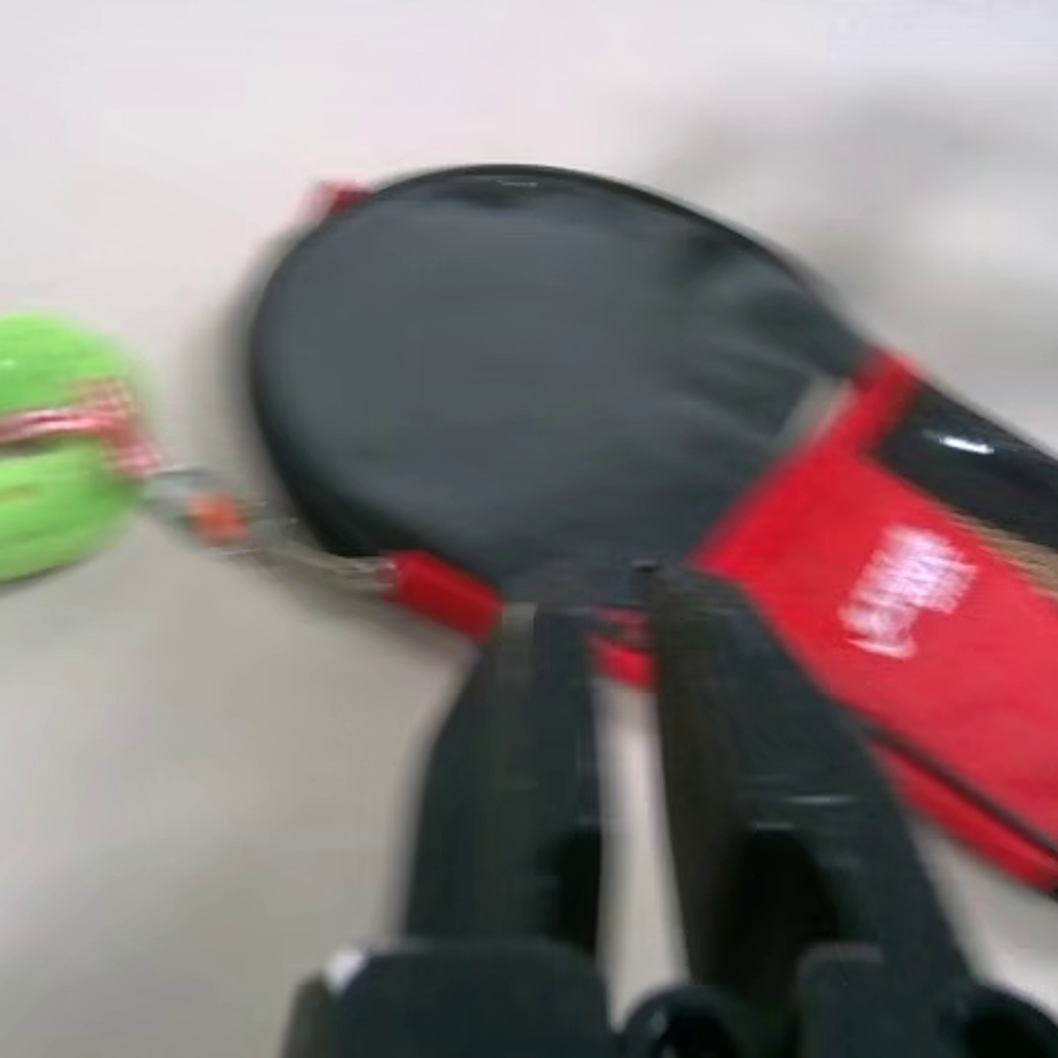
**Is the 3 cm opening of the gripper too small for the white logo? True or false?**
False.

**camera fixed. does the white logo move left or right to get centred horizontally?**
Left.

